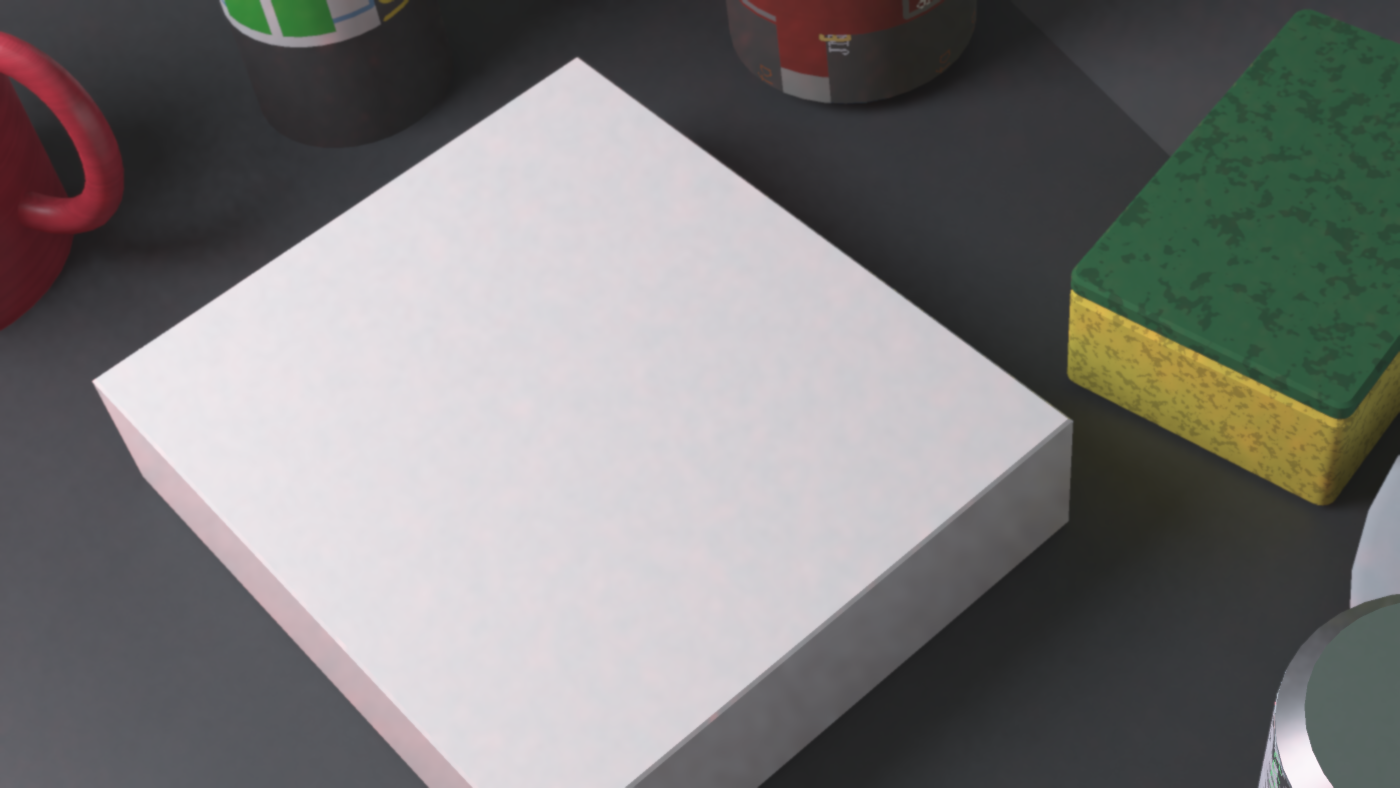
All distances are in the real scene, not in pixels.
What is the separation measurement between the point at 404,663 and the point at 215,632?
0.082 metres

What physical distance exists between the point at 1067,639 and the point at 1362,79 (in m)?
0.167

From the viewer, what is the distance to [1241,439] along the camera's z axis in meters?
0.508

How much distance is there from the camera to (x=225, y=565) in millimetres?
532

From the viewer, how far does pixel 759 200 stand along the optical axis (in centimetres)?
53.5

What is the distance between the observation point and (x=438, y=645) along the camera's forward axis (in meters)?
0.462

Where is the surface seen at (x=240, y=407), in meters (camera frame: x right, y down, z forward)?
(-0.111, 0.003, 0.511)

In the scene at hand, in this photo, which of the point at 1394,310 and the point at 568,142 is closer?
the point at 1394,310

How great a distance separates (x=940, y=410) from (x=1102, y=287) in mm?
53

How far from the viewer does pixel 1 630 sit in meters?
0.529

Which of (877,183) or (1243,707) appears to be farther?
(877,183)

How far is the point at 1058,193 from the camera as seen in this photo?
1.906 ft

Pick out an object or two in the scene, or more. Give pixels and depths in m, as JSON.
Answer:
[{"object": "sponge", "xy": [1263, 268], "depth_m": 0.504}]

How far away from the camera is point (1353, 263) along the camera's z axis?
0.502 meters

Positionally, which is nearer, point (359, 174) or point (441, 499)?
point (441, 499)

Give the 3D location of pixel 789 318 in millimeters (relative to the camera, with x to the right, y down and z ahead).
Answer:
(22, -18, 509)

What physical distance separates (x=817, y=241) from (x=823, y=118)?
9.5 cm

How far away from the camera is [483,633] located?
1.519 ft
